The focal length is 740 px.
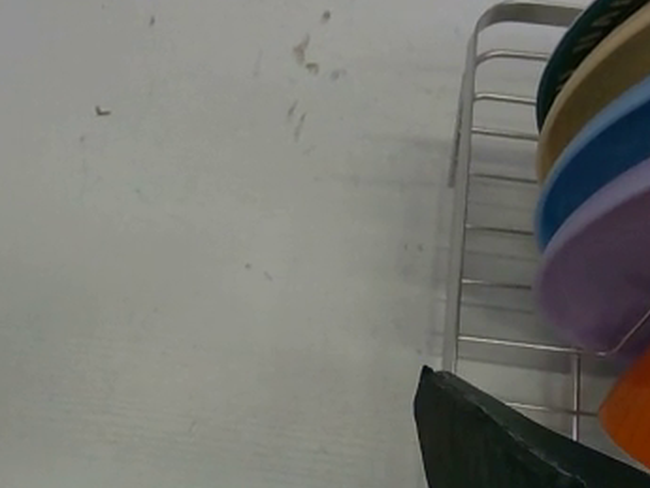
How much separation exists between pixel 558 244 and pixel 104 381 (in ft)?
0.745

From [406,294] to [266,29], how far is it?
0.186 meters

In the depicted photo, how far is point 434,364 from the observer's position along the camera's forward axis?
1.272ft

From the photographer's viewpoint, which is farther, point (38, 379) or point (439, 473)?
point (38, 379)

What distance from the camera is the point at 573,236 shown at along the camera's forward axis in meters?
0.290

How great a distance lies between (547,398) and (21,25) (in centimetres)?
37.4

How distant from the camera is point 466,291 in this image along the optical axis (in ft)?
1.330

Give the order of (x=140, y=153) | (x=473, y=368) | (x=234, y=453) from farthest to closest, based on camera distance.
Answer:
1. (x=140, y=153)
2. (x=473, y=368)
3. (x=234, y=453)

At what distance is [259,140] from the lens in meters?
0.429

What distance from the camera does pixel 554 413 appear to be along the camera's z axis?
0.384 m

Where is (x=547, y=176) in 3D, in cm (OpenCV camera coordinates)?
(8.9, -2.7, 31.4)

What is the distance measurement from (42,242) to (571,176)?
26.8 cm

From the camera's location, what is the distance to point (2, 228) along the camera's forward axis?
393 mm

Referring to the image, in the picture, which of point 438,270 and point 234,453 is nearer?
point 234,453

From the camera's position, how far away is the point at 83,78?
1.422 feet

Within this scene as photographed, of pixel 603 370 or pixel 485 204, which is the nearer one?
pixel 603 370

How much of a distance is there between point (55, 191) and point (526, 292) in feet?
0.871

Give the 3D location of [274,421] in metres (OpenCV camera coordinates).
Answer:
(-0.026, 0.090, 0.369)

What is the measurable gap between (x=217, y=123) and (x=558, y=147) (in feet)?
0.635

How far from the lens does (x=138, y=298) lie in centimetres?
38.6

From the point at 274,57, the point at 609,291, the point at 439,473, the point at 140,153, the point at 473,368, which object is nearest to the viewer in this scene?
the point at 439,473

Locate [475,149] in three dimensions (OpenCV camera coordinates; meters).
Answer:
(0.085, -0.053, 0.439)

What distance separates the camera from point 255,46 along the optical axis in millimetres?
453
